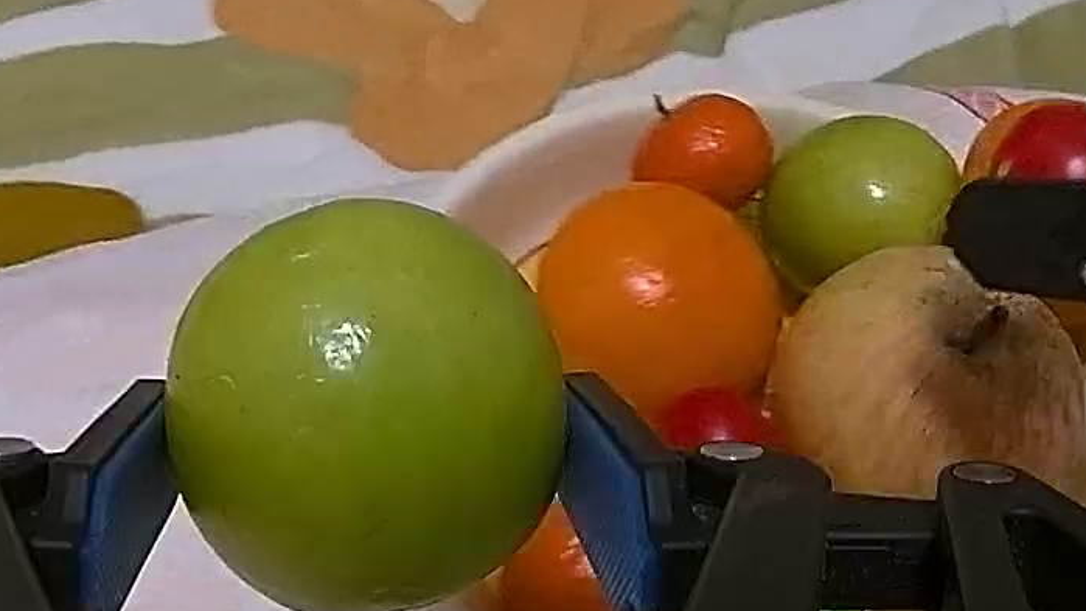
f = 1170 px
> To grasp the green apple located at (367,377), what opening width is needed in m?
Best guess: 0.047 meters.
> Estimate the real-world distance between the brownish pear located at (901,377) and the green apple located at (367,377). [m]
Roughly 0.145 meters.
